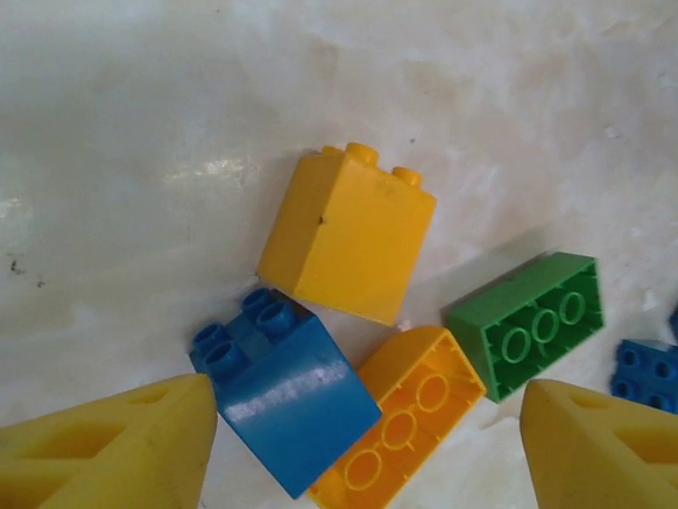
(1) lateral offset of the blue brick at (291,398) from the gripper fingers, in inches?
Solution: 0.8 in to the left
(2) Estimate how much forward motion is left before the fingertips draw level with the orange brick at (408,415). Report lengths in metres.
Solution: around 0.036 m
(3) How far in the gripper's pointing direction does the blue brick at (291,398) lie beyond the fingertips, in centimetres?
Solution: around 1.4 cm
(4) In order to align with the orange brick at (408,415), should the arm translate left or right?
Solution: right
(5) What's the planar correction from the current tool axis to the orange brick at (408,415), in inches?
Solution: 0.5 in to the right / 1.7 in down
